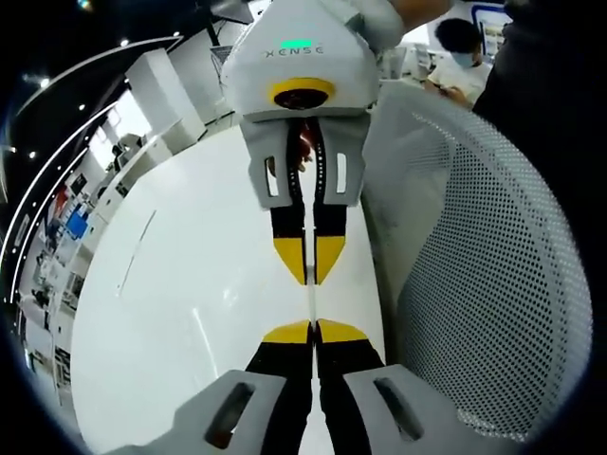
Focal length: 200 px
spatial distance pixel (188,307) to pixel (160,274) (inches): 5
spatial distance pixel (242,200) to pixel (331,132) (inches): 11
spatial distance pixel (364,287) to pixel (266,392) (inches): 7
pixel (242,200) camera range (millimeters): 351
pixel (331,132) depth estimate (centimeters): 10
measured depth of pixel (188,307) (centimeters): 24
